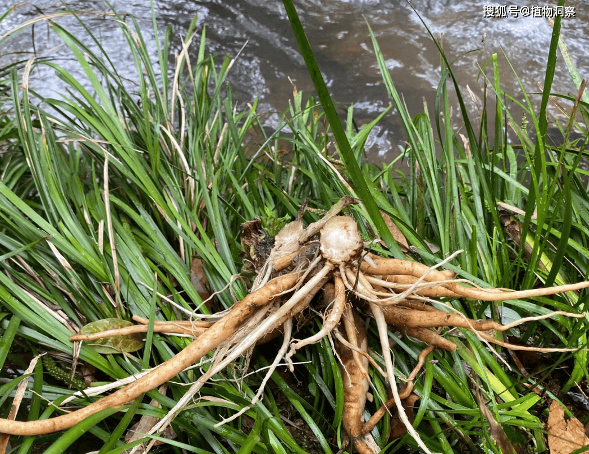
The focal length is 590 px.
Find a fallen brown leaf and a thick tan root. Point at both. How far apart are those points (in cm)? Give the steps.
Fallen brown leaf: pixel (395, 232), depth ≈ 63.0 cm
Thick tan root: pixel (434, 320), depth ≈ 51.2 cm
Difference in the image plane ≈ 7.6 cm
Depth difference = 63.0 - 51.2 = 11.8 cm
Distance = √(difference in the image plane² + depth difference²) = √(7.6² + 11.8²) = 14.0 cm
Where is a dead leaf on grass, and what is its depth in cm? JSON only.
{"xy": [199, 278], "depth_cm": 63.5}
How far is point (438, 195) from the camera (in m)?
0.645
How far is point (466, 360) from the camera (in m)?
0.535
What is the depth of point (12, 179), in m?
0.690
